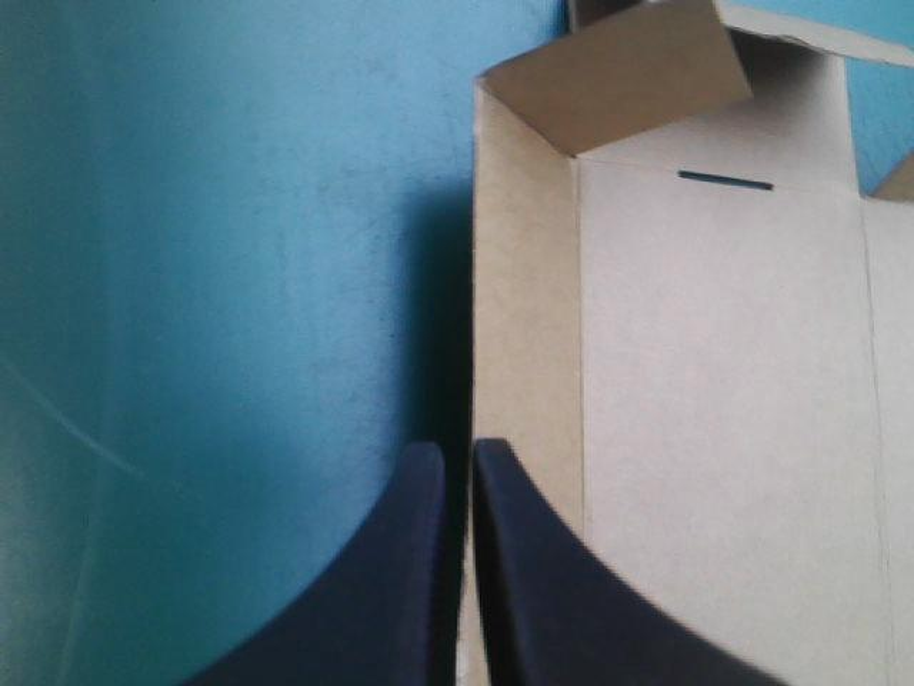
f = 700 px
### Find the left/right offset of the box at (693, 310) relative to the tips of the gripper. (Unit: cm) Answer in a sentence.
The left-right offset of the box at (693, 310) with respect to the end effector is 12.7 centimetres right.

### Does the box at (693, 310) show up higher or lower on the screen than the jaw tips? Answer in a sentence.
In the image, the box at (693, 310) appears higher than the jaw tips.

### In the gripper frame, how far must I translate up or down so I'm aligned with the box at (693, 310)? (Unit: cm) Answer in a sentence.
The up/down offset of the box at (693, 310) from the tool axis, in the tool frame, is 6.1 centimetres down.

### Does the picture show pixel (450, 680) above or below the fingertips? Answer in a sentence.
In the picture, pixel (450, 680) is below the fingertips.

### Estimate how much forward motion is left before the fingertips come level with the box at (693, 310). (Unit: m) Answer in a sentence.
For the fingertips to be even with the box at (693, 310), the arm must advance 0.243 metres.

